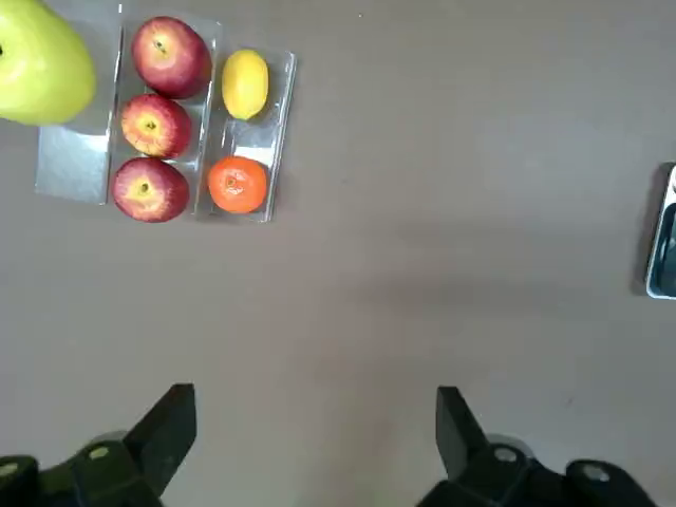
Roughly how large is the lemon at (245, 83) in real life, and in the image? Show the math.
Physical span ≈ 8.1 cm
Endpoints: (245, 50), (245, 119)
Apparent span = 119 − 50 = 69 px
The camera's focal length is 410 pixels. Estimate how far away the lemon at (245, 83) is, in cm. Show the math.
Distance from the camera = focal length × physical span ÷ apparent span = 410 × 8.1 ÷ 69 = 48.1 cm
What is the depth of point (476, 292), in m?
0.632
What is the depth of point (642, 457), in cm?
68.8
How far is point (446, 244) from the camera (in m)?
0.617
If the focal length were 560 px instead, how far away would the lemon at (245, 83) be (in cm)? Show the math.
Distance from the camera = focal length × physical span ÷ apparent span = 560 × 8.1 ÷ 69 = 65.7 cm
